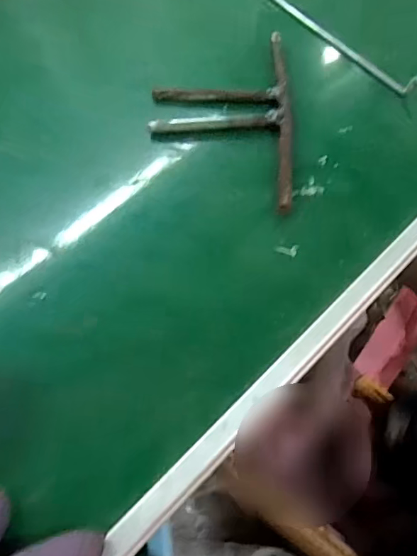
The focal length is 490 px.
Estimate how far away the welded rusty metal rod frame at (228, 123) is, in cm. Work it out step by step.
Endpoints: (278, 32), (278, 208)
Real span ≈ 9.9 cm
Span in pixels = 208 - 32 = 176 px
Depth = focal length × real span / span in pixels = 490 × 9.9 / 176 = 27.6 cm
